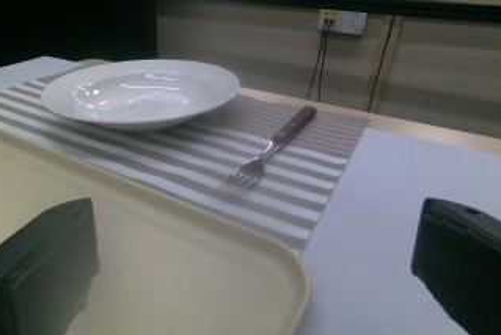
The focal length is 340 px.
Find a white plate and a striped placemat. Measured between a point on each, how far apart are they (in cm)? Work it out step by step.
White plate: pixel (138, 95), depth ≈ 42.7 cm
Striped placemat: pixel (179, 159), depth ≈ 30.9 cm
Difference in the image plane ≈ 11.2 cm
Depth difference = 42.7 - 30.9 = 11.8 cm
Straight-line distance = sqrt(difference in the image plane^2 + depth difference^2) = sqrt(11.2^2 + 11.8^2) = 16.3 cm
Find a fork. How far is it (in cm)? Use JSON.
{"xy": [248, 172], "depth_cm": 29.3}
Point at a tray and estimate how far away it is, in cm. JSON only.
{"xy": [201, 290], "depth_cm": 18.4}
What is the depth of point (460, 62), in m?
1.205
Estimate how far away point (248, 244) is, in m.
0.208
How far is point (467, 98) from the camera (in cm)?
124.1
